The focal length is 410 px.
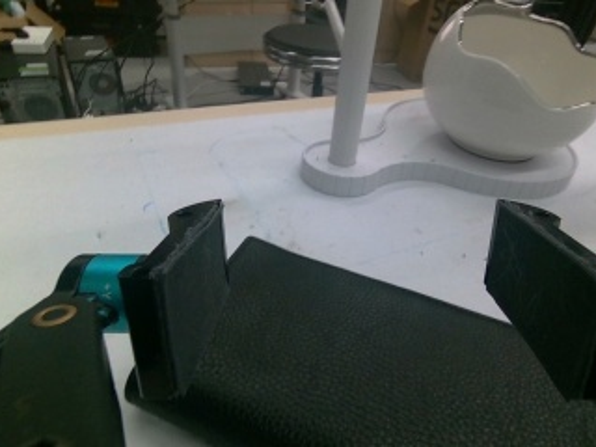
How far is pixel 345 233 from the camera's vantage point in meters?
0.25

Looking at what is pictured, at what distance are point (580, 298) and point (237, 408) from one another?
0.361ft

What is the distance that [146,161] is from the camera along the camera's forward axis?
30.1 cm

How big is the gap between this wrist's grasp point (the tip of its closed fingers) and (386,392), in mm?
64

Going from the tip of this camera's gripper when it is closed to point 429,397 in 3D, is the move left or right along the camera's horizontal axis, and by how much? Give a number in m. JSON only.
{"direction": "right", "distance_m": 0.031}

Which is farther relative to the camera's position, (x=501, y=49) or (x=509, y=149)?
(x=501, y=49)

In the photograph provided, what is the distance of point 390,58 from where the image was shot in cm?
282.5

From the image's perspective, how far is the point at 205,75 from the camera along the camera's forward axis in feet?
7.64

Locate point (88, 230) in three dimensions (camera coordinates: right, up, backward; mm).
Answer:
(-118, -4, -236)

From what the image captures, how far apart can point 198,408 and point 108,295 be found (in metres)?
0.08

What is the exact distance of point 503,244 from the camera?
3.88 inches

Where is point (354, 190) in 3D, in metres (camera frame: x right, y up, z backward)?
(0.040, 0.023, -0.279)

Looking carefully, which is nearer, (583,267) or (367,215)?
(583,267)

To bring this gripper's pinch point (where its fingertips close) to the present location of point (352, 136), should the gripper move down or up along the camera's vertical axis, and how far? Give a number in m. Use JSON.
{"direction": "up", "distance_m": 0.067}

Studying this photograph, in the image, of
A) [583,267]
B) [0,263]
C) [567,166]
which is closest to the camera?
[583,267]

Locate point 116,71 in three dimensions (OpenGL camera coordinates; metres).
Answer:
(-0.642, 0.539, -1.471)

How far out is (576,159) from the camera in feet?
1.08

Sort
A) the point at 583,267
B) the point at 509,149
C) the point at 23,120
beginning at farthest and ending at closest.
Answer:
the point at 23,120 → the point at 509,149 → the point at 583,267

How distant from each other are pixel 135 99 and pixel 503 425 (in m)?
2.01

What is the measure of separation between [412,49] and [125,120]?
8.959 ft

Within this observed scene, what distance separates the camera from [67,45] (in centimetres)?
149.7

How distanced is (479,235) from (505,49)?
7.35 inches

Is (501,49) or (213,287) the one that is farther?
(501,49)

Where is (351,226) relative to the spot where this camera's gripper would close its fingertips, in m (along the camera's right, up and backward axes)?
(0.017, 0.006, -0.142)

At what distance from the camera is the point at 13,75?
1199mm

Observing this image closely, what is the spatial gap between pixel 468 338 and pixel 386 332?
0.04 metres

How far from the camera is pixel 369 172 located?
285 mm
